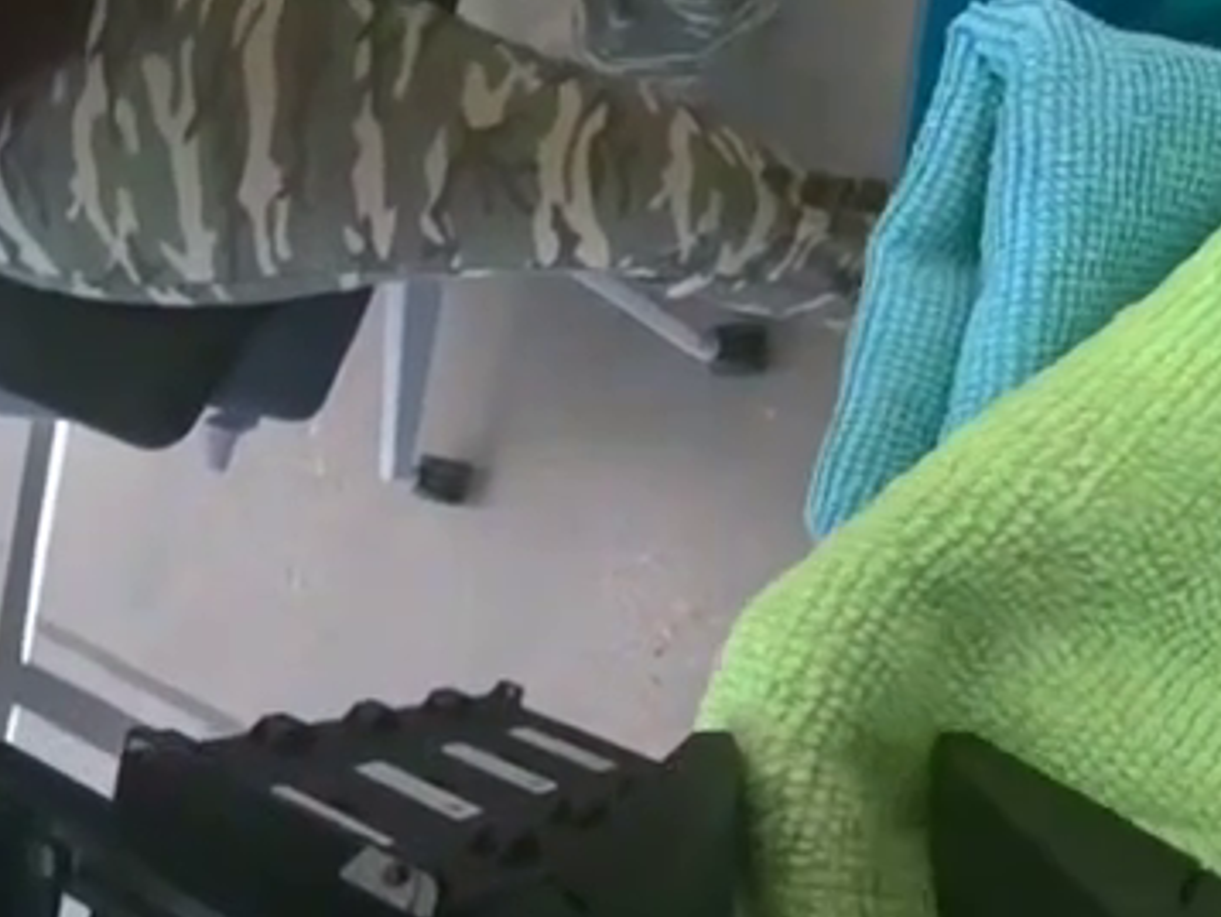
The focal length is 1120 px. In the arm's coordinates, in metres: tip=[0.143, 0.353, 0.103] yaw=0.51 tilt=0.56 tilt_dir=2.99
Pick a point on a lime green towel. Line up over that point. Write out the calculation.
Lime green towel: pixel (832, 812)
Where the gripper would land: (832, 769)
Error right in the image ≈ 0.003 m
Error up in the image ≈ -0.003 m
Image right, in the arm's axes = (cos(yaw), sin(yaw)) = (cos(0.51), sin(0.51)) = (0.873, 0.488)
Image up, in the arm's axes = (-sin(yaw), cos(yaw)) = (-0.488, 0.873)
Move = error right · image right + error up · image up = 0.003 · (0.873, 0.488) + (-0.003) · (-0.488, 0.873) = (0.004, -0.001) m
Target = tip + move = (0.143, 0.353) + (0.004, -0.001) = (0.147, 0.352) m
Length of the move = √(0.004² + (-0.001)²) = 0.004 m
Lined up before the move (within 0.02 m)? 0.004 < 0.02, so yes
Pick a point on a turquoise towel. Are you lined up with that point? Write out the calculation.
Turquoise towel: pixel (1000, 196)
Where the gripper would land: (832, 769)
Error right in the image ≈ 0.007 m
Error up in the image ≈ 0.065 m
Image right, in the arm's axes = (cos(yaw), sin(yaw)) = (cos(0.51), sin(0.51)) = (0.873, 0.488)
Image up, in the arm's axes = (-sin(yaw), cos(yaw)) = (-0.488, 0.873)
Move = error right · image right + error up · image up = 0.007 · (0.873, 0.488) + 0.065 · (-0.488, 0.873) = (-0.026, 0.060) m
Target = tip + move = (0.143, 0.353) + (-0.026, 0.060) = (0.117, 0.413) m
Length of the move = √((-0.026)² + 0.060²) = 0.065 m
Lined up (within 0.02 m)? 0.065 ≥ 0.02, so no
